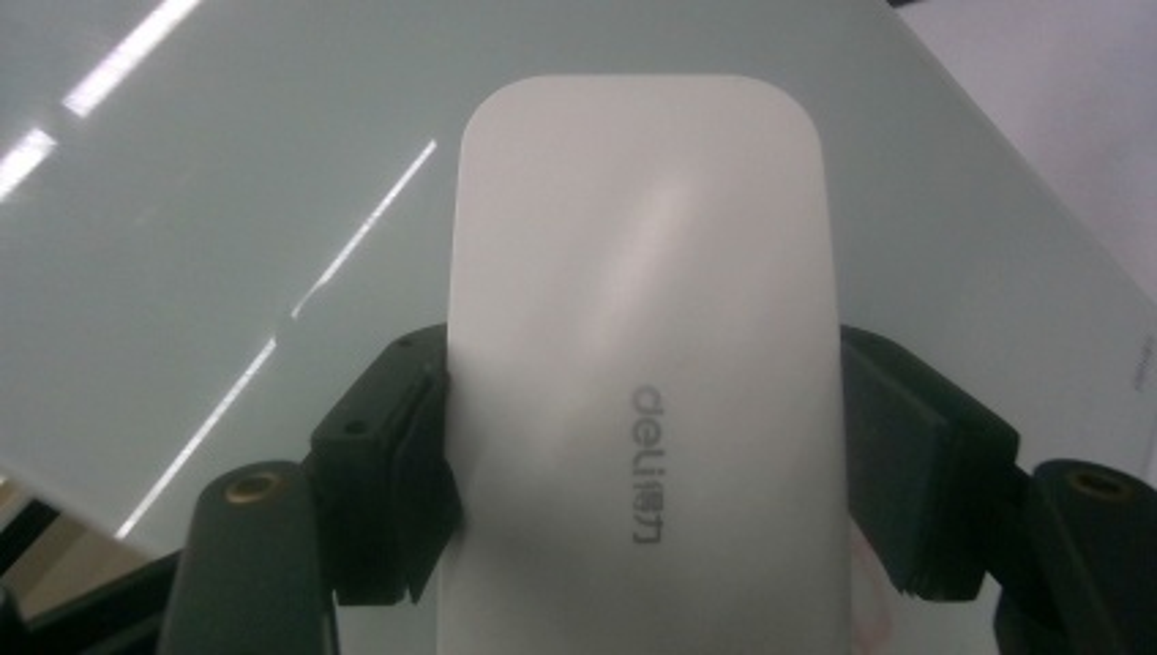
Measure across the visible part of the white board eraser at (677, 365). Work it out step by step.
Actual size ≈ 5.6 cm
Edges: (448, 365), (836, 365)
Size in the image = 836 - 448 = 388 px
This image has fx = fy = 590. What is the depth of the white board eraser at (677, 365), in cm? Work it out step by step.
Distance = focal length * actual size / size in the image = 590 * 5.6 / 388 = 8.5 cm
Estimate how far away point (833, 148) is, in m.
0.160
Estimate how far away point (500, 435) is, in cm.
8.3
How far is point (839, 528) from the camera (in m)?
0.082
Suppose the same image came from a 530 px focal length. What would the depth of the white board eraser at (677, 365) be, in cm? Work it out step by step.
Distance = focal length * actual size / size in the image = 530 * 5.6 / 388 = 7.6 cm
